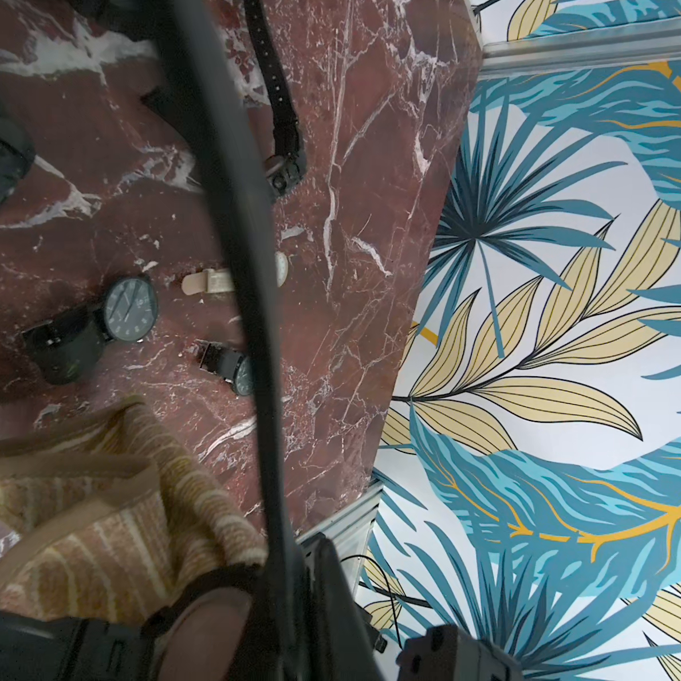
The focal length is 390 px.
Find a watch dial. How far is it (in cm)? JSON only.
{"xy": [132, 298], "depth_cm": 24.5}
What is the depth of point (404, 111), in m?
0.464
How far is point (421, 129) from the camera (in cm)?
50.7
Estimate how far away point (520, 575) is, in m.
0.613
